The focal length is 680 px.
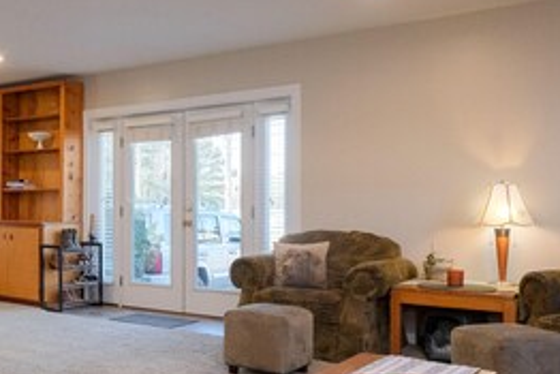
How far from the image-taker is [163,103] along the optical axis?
22.7 ft

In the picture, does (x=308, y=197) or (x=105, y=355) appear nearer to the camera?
(x=105, y=355)

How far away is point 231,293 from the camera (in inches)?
262

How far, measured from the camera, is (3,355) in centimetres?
452

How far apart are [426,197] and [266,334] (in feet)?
6.77

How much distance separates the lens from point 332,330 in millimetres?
4964

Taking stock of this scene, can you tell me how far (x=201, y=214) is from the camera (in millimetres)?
6794

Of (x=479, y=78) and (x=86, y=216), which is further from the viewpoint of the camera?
(x=86, y=216)

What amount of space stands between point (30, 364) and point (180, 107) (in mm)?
3320

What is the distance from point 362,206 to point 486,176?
0.97 metres

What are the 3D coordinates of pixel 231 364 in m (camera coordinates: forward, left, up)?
(4.40, 0.32, -1.16)

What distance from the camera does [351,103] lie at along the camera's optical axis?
6.05 meters

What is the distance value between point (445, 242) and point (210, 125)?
2464mm

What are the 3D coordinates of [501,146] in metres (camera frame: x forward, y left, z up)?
(5.51, -1.57, 0.28)

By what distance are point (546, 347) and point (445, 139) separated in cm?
219

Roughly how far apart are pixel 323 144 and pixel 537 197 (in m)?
1.70

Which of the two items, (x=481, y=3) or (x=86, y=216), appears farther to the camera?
(x=86, y=216)

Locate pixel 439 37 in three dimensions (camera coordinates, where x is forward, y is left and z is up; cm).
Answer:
(572, -117, 115)

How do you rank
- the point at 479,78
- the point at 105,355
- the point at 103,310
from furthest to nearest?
the point at 103,310 → the point at 479,78 → the point at 105,355

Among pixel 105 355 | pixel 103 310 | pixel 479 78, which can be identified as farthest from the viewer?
pixel 103 310

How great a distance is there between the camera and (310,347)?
4.54 meters

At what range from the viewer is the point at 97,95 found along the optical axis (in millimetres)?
7385

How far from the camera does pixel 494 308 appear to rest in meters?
4.65
